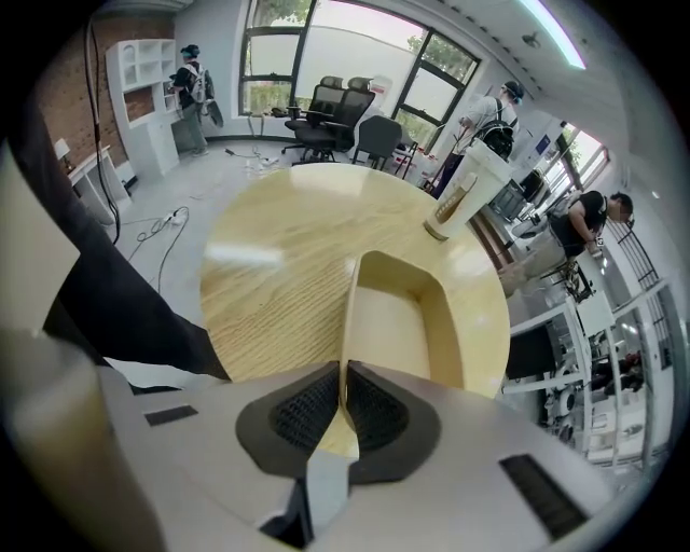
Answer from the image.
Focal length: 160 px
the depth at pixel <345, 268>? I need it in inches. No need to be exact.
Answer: roughly 8 inches
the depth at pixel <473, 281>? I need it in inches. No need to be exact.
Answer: roughly 11 inches
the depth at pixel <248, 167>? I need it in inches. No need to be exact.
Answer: roughly 61 inches
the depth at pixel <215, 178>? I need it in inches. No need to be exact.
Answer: roughly 53 inches
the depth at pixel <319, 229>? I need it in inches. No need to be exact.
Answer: roughly 9 inches
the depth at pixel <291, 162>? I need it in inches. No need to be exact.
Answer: roughly 69 inches
